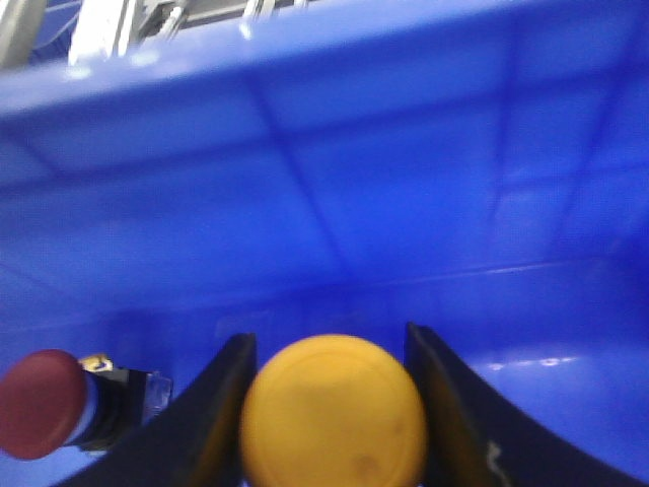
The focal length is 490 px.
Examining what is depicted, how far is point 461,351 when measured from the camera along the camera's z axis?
0.22 metres

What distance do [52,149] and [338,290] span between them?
5.55 inches

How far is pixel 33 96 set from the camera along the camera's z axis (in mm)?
127

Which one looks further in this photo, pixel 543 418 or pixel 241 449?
pixel 543 418

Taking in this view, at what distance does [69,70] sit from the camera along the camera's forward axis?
0.13 meters

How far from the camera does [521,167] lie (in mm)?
160

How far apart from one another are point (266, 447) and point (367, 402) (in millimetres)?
21

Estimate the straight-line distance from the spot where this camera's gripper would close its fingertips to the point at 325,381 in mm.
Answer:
19

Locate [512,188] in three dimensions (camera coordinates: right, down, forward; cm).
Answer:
(6.3, -1.5, 16.9)

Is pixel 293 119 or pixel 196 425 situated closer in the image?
pixel 196 425

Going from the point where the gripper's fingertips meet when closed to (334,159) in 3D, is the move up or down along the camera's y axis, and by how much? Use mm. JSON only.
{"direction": "up", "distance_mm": 54}

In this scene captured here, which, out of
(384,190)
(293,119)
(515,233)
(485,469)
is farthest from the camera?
(515,233)

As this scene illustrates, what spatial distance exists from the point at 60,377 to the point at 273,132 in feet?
0.41

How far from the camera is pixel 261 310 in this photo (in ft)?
0.82

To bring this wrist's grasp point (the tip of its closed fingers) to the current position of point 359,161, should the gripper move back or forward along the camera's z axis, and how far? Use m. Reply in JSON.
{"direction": "forward", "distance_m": 0.035}

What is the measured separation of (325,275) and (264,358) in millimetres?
54

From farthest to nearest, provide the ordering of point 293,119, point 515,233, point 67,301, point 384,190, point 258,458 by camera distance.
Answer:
point 67,301 → point 515,233 → point 384,190 → point 293,119 → point 258,458

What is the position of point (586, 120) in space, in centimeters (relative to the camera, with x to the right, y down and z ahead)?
(7.3, -3.2, 14.1)

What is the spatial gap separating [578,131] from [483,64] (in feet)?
0.14

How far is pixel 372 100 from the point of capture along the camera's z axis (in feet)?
0.43

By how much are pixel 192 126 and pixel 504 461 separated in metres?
0.11

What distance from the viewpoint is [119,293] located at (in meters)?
0.23

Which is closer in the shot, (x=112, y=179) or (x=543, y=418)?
(x=112, y=179)

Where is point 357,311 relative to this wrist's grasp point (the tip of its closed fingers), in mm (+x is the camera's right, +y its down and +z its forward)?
(13, 6, 121)

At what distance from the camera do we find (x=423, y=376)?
98 mm

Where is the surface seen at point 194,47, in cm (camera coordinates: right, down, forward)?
(-3.3, -4.5, 12.2)

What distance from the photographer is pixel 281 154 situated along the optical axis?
0.15m
